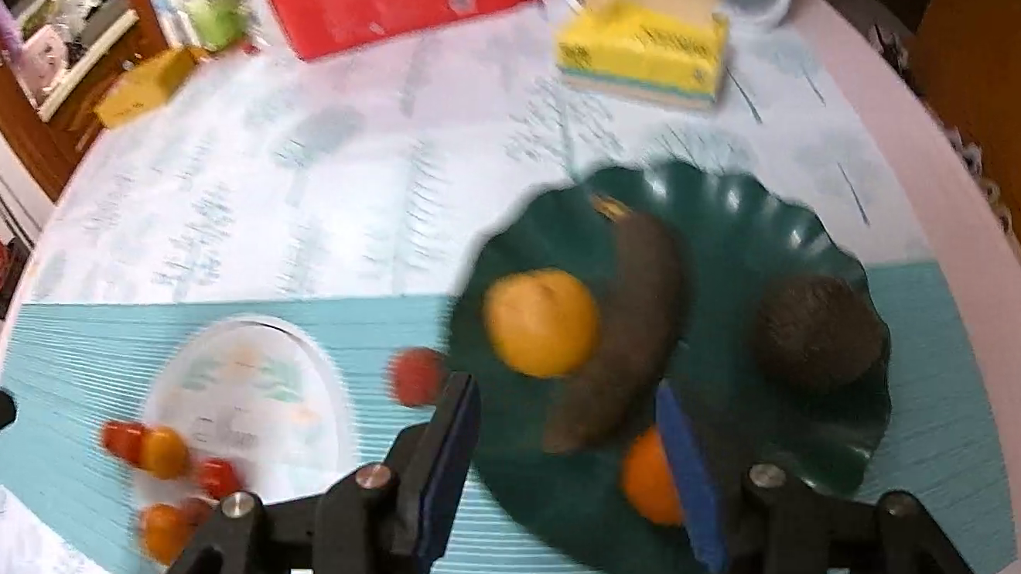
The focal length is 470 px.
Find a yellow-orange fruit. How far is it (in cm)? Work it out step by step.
Location: (541, 322)
Edges: (486, 333), (597, 317)
Apparent size = sqrt((597 - 486)^2 + (333 - 317)^2) = 112 px
Physical size: about 5.4 cm
Depth = focal length * physical size / apparent size = 470 * 5.4 / 112 = 22.7 cm
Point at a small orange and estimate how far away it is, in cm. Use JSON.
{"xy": [648, 476], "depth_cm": 17.8}
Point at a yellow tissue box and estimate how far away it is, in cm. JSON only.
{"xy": [644, 47], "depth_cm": 33.4}
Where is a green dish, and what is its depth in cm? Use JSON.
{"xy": [838, 449], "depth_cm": 19.3}
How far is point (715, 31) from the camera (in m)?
0.343
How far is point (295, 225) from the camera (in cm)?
31.7
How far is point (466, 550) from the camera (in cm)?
19.5
